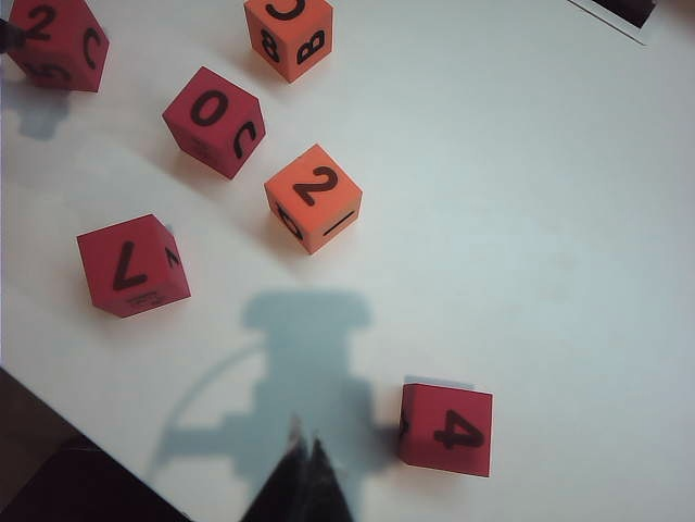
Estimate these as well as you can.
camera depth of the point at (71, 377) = 0.353 m.
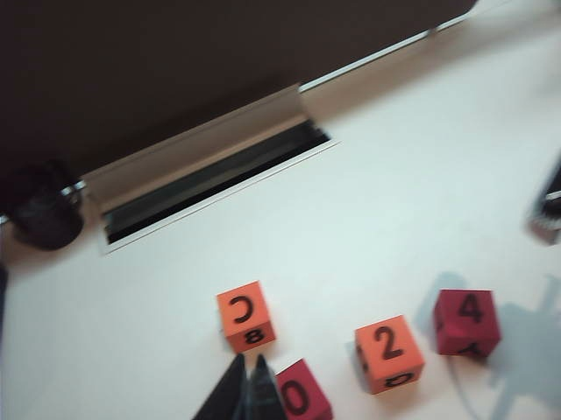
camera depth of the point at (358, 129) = 0.660 m.
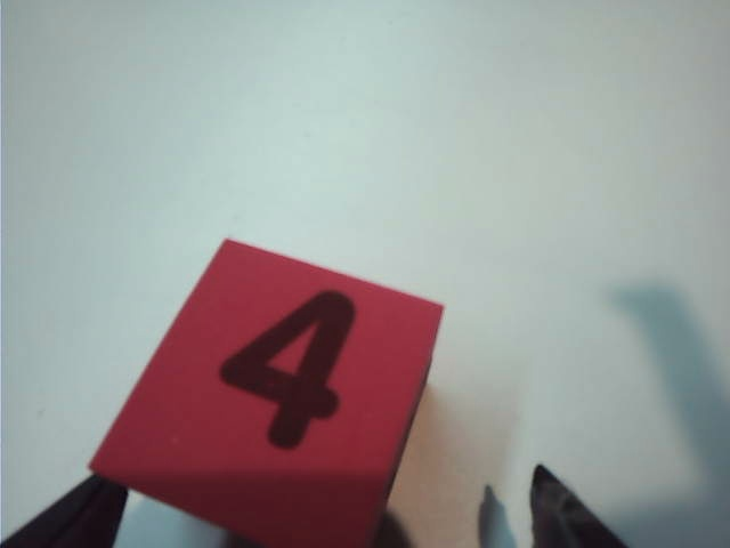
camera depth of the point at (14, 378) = 0.149 m.
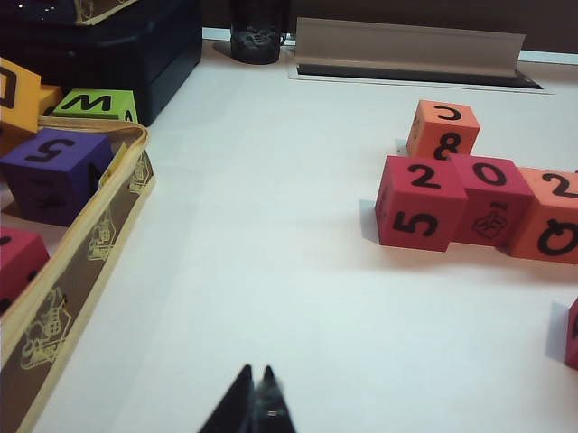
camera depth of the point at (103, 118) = 0.340 m.
